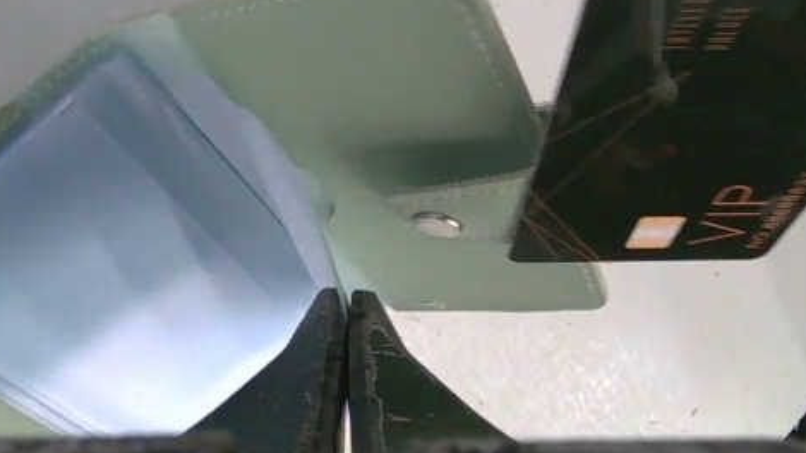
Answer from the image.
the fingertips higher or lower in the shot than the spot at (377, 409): Higher
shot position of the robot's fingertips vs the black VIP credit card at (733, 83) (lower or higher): Lower
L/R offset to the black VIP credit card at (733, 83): Right: 5.9 cm
